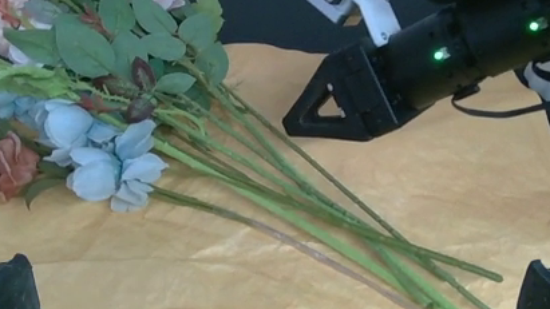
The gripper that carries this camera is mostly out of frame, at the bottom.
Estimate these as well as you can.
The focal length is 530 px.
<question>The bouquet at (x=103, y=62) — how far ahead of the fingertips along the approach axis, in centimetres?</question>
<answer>around 32.1 centimeters</answer>
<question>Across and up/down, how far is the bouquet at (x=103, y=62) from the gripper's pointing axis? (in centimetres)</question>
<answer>left 14.2 centimeters / down 7.2 centimeters</answer>
